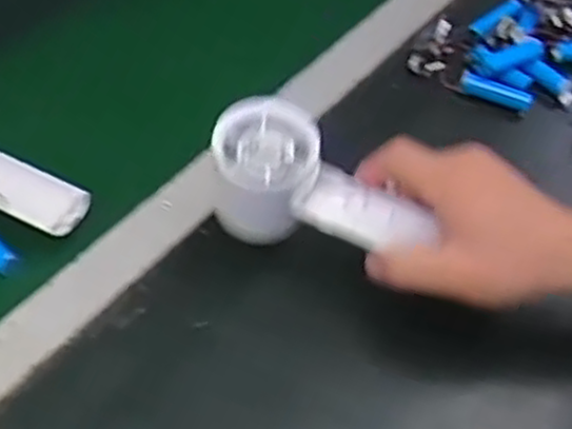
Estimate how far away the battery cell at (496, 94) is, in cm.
56.7
